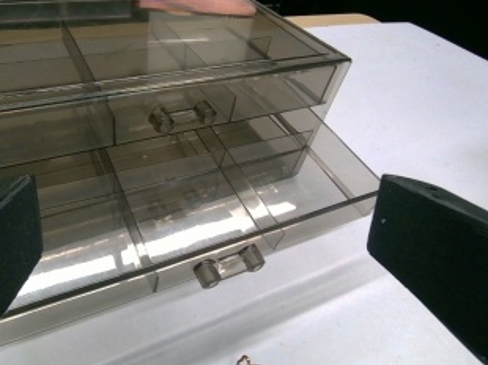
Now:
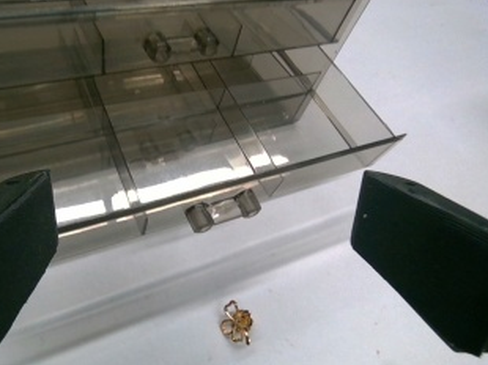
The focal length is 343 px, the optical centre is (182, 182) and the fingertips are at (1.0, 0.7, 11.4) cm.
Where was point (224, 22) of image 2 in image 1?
[220, 95]
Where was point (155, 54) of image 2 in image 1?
[159, 126]
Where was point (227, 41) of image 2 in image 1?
[224, 111]
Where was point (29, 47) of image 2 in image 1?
[49, 128]
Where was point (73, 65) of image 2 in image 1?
[87, 140]
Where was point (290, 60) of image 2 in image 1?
[285, 121]
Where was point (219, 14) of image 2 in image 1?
[216, 89]
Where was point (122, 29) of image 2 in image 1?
[130, 106]
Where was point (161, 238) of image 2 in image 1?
[171, 294]
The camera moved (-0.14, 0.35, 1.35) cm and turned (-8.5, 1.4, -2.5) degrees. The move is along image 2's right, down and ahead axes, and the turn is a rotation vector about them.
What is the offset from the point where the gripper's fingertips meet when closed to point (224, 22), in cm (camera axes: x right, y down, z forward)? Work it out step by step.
Match in image 1: (220, 95)
Lens distortion: small
Without the rotation = (220, 95) rotated by (8.5, -1.4, 2.5) degrees = (218, 40)
Parallax in y = 40 - 22 = 18 px
Pixels from centre = 40 - 182 = -142 px
Depth = (focal length × move down - pixels from centre × move ahead) / parallax = (343 × 0.35 - (-142) × 1.35) / 18 = (120.05 - (-191.7)) / 18 = 311.75 / 18 = 17.3 cm
Right of the camera = (x - centre x) × depth / focal length = (224 - 182) × 17.3 / 343 = 2.1 cm
Down from the camera = (y - centre y) × depth / focal length = (22 - 182) × 17.3 / 343 = -8.1 cm
Offset = (right, down, depth) - fingertips = (2.1, -8.1, 17.3) - (1.0, 0.7, 11.4) = (1.1, -8.8, 5.9) cm
Is that point where the fingertips would close? no
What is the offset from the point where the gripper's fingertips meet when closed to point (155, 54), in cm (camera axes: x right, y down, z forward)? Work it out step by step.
Match in image 1: (159, 126)
Lens distortion: small
Without the rotation = (159, 126) rotated by (8.5, -1.4, 2.5) degrees = (153, 71)
Parallax in y = 71 - 54 = 17 px
Pixels from centre = 71 - 182 = -111 px
Depth = (focal length × move down - pixels from centre × move ahead) / parallax = (343 × 0.35 - (-111) × 1.35) / 17 = (120.05 - (-149.85)) / 17 = 269.9 / 17 = 15.9 cm
Right of the camera = (x - centre x) × depth / focal length = (155 - 182) × 15.9 / 343 = -1.3 cm
Down from the camera = (y - centre y) × depth / focal length = (54 - 182) × 15.9 / 343 = -5.9 cm
Offset = (right, down, depth) - fingertips = (-1.3, -5.9, 15.9) - (1.0, 0.7, 11.4) = (-2.3, -6.6, 4.5) cm
Is that point where the fingertips would close? no
